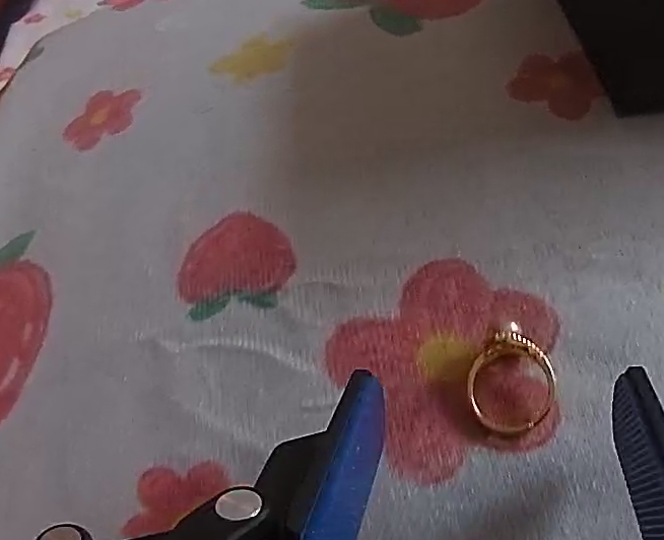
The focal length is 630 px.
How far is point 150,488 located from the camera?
14.4 cm

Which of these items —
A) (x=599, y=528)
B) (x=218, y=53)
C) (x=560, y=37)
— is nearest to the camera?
(x=599, y=528)

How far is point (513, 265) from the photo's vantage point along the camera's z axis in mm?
154

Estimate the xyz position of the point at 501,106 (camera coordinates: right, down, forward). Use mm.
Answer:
(52, -52, 187)

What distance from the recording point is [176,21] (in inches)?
10.48

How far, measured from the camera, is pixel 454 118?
189 mm

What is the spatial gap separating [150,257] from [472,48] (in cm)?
12.9

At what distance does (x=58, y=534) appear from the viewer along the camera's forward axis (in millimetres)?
77

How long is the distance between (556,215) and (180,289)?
4.21 inches

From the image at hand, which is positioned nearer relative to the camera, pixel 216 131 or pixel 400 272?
pixel 400 272

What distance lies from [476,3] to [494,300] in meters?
0.134

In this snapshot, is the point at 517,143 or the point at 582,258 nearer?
the point at 582,258

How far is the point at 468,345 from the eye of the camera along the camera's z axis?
14.5 cm

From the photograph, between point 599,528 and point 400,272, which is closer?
point 599,528

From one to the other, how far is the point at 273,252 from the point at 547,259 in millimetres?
75

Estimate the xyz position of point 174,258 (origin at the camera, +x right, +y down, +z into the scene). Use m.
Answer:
(-0.048, -0.003, 0.183)

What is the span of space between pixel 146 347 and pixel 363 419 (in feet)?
0.264

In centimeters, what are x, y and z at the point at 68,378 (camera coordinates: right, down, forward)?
(-7.8, 3.1, 16.8)

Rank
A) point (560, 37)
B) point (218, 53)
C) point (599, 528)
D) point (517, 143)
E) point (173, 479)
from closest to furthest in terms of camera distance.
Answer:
1. point (599, 528)
2. point (173, 479)
3. point (517, 143)
4. point (560, 37)
5. point (218, 53)

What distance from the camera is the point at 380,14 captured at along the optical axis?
23.1 cm

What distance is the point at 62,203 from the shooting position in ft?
0.694

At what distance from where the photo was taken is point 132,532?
5.44 inches

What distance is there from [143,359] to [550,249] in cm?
11.3
